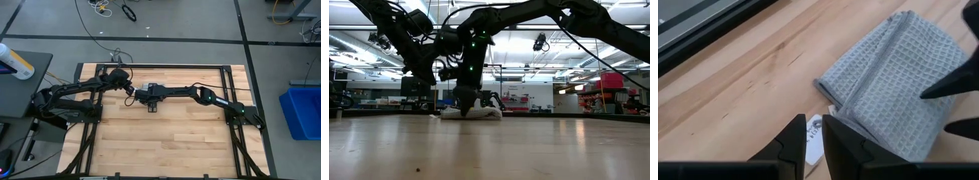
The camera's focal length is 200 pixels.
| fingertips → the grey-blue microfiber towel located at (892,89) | 17 cm. |
